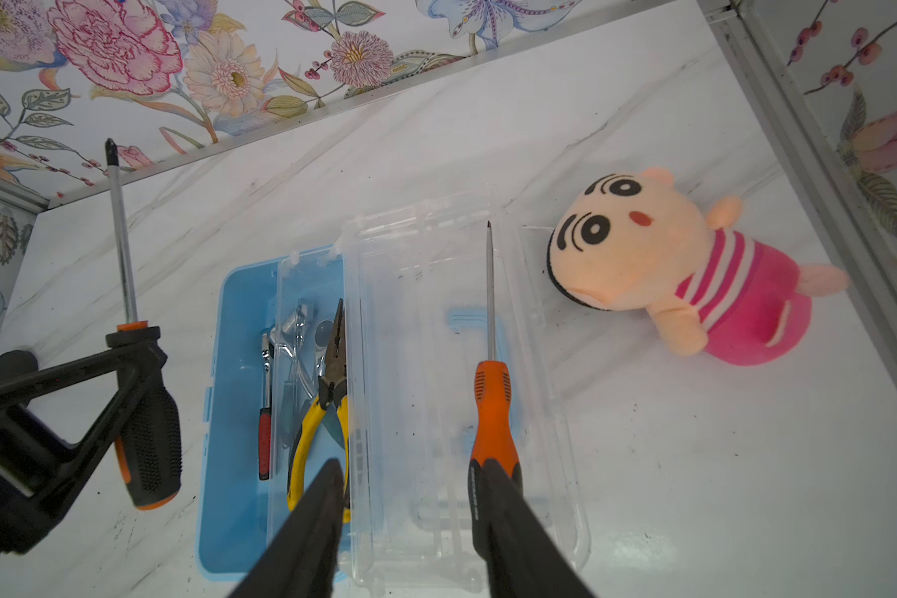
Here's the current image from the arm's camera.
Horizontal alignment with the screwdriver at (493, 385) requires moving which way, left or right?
Right.
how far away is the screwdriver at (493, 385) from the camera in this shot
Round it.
About 21 cm.
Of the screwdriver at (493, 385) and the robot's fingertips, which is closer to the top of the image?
The screwdriver at (493, 385).
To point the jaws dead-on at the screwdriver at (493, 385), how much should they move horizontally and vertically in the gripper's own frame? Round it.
Right: 5 cm / down: 6 cm.
